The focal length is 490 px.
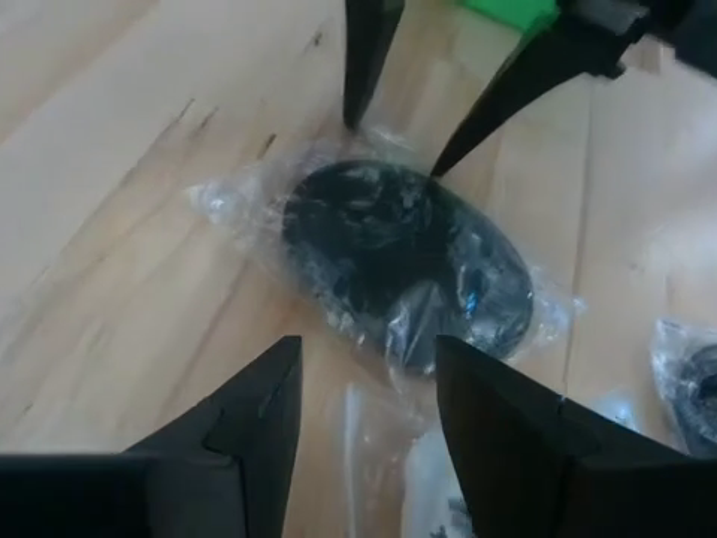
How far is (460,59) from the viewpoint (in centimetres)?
26.4

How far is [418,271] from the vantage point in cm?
17.7

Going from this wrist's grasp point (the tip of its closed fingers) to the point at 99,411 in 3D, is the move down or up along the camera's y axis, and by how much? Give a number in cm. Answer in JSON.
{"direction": "down", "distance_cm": 2.0}

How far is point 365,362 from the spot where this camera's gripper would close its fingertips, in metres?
0.052

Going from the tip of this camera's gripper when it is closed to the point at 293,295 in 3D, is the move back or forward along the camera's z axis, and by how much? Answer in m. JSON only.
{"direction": "forward", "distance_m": 0.056}

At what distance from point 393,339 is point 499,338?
39 mm

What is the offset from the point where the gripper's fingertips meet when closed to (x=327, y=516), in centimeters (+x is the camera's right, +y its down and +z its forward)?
(-1.3, 4.9, 2.4)

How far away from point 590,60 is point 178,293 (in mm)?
152

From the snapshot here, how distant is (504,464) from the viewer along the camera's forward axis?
75 millimetres

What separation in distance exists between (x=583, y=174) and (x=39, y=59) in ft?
0.810

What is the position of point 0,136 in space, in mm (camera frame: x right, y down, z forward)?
(-127, -47, 164)

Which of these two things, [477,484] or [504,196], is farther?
[504,196]

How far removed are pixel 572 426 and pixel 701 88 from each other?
0.343 m

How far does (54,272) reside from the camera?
14.6 centimetres

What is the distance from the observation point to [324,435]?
5.71 inches

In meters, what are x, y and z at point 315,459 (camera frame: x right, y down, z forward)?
(-0.013, 0.056, 0.141)

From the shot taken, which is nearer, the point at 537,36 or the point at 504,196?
the point at 537,36

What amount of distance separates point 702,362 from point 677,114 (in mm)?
174

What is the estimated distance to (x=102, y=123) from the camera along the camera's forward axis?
180 mm

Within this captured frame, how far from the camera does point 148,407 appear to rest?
135mm

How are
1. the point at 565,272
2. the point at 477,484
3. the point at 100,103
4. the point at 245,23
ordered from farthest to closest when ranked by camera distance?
the point at 245,23
the point at 565,272
the point at 100,103
the point at 477,484

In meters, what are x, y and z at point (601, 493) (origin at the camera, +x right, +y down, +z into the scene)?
(0.027, 0.025, 0.054)

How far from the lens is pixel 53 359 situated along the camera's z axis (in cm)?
13.4

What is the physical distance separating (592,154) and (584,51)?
0.106 meters

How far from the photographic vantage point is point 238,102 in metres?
0.204

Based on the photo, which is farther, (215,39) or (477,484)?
(215,39)

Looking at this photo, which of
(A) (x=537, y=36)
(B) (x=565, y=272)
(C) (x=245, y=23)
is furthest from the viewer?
(C) (x=245, y=23)
